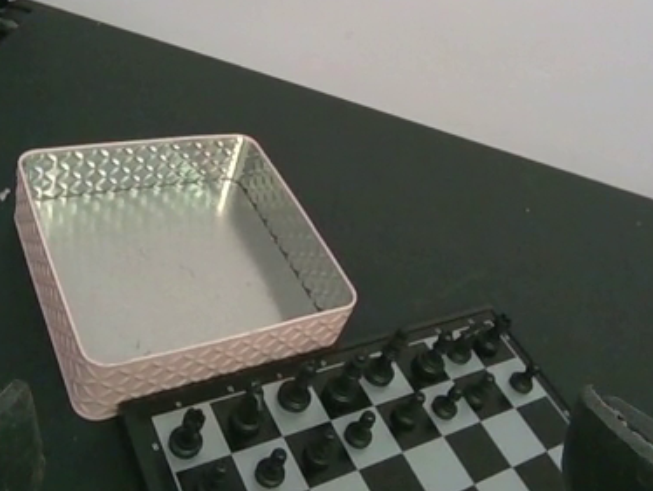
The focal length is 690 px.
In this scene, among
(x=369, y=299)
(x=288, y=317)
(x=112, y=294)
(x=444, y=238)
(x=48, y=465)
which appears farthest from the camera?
(x=444, y=238)

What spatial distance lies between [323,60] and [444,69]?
0.125 m

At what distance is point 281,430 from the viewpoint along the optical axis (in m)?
0.385

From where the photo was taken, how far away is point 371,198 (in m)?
0.590

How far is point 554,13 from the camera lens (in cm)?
65.2

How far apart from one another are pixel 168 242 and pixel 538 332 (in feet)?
0.939

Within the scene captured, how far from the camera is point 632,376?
1.750 ft

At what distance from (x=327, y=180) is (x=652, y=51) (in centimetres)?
35.9

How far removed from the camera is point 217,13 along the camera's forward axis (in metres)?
0.672

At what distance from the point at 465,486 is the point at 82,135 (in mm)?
376

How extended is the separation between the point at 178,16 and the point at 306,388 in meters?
0.443

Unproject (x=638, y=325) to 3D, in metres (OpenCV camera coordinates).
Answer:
(0.259, 0.066, 0.582)

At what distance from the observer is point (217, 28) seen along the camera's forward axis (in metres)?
0.683

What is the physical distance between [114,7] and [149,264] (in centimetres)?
35.3

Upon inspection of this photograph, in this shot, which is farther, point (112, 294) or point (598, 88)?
point (598, 88)

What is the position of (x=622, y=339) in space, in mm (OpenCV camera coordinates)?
(237, 75, 562)

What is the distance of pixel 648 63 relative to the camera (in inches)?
26.84

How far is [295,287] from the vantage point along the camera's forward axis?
0.479 metres

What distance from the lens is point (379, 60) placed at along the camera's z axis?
0.697m

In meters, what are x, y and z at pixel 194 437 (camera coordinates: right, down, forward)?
(-0.068, 0.098, 0.357)

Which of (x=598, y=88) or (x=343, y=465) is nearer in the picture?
(x=343, y=465)

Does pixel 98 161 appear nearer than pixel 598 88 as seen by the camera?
Yes

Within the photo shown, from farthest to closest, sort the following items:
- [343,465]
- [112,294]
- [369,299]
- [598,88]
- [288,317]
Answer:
[598,88], [369,299], [288,317], [112,294], [343,465]
